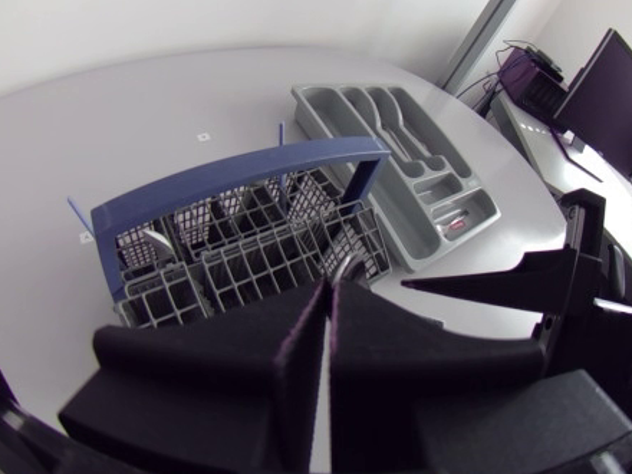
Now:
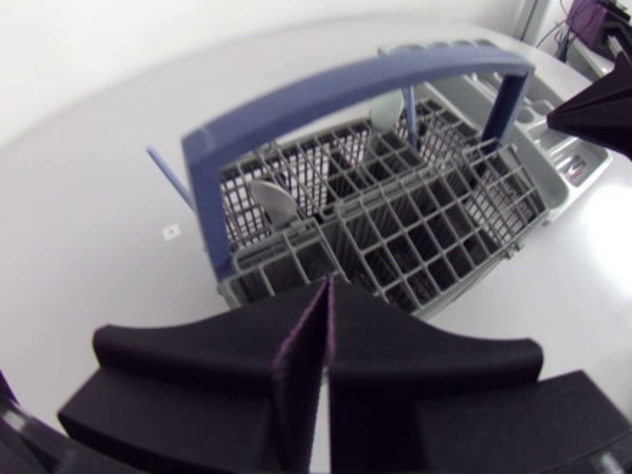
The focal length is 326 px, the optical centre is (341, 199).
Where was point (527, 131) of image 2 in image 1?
[413, 185]
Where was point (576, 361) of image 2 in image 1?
hidden
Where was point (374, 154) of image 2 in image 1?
[244, 207]
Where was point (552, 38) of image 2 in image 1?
[480, 86]
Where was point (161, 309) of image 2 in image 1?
[71, 307]
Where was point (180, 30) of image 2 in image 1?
[120, 37]
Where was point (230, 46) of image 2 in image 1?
[162, 59]
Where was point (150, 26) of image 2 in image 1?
[94, 28]
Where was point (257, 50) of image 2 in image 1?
[185, 69]
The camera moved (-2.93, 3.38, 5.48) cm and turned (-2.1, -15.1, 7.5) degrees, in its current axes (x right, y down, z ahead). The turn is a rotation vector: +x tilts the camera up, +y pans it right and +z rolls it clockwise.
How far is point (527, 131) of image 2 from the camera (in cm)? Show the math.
In image 1: (413, 185)
Lens distortion: too large to triangulate
Estimated depth: about 39.1 cm
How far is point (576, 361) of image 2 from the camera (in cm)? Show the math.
In image 1: hidden, so can't triangulate
Estimated depth: about 24.5 cm
